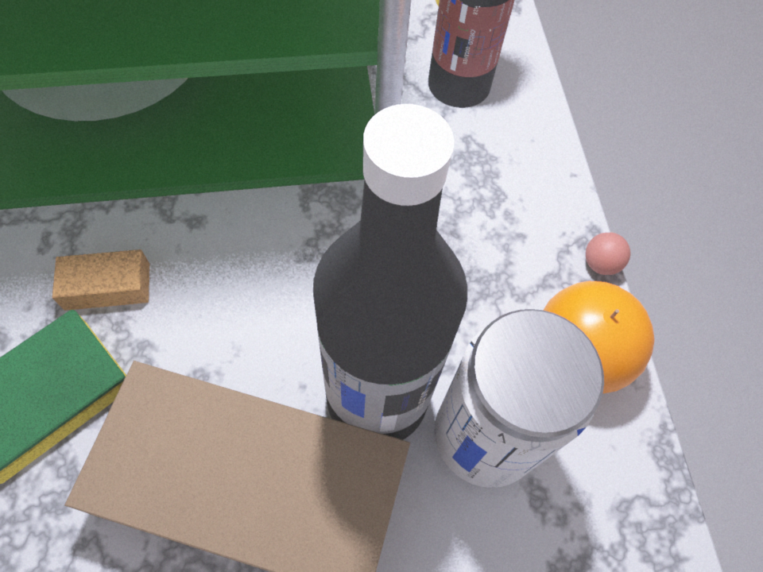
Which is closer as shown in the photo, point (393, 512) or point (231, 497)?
point (231, 497)

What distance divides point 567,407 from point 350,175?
30.2 cm

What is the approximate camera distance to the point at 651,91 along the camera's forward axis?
166.2cm

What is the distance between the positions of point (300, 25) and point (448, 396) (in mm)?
266

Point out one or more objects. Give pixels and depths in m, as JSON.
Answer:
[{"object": "bottle", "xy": [391, 280], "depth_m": 0.274}, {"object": "jar", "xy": [517, 397], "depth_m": 0.340}]

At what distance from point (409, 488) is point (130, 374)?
0.20 m

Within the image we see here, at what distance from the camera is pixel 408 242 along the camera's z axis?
0.828 ft

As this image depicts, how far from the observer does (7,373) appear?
0.46 metres

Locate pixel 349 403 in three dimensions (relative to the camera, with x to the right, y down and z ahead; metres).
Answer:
(-0.019, 0.069, 0.392)

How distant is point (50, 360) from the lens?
0.47 meters

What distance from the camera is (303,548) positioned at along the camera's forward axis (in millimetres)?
396

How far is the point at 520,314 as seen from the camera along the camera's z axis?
1.181 feet

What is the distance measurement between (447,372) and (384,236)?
0.881 ft

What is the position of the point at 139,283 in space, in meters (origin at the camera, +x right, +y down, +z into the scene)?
(-0.181, -0.002, 0.495)

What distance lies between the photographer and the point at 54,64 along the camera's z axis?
0.42 metres

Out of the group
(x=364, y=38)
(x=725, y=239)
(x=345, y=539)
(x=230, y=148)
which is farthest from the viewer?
(x=725, y=239)

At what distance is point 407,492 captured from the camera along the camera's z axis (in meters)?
0.46

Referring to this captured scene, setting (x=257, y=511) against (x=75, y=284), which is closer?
(x=257, y=511)
